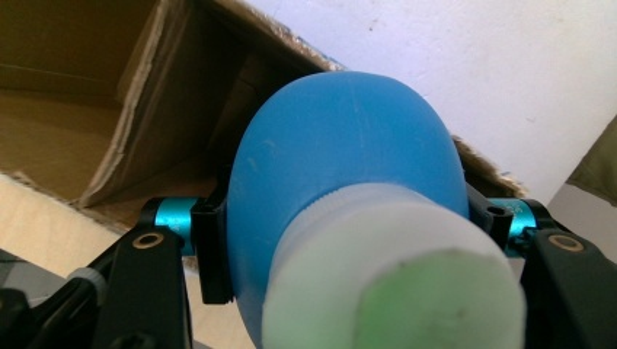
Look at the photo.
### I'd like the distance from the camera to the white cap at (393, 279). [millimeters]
about 50 mm

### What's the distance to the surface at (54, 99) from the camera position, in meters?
about 0.200 m

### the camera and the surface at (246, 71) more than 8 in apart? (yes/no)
yes

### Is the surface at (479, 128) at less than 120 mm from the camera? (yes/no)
no

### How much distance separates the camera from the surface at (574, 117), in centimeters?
about 27.3 cm

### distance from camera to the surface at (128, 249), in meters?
about 0.072 m

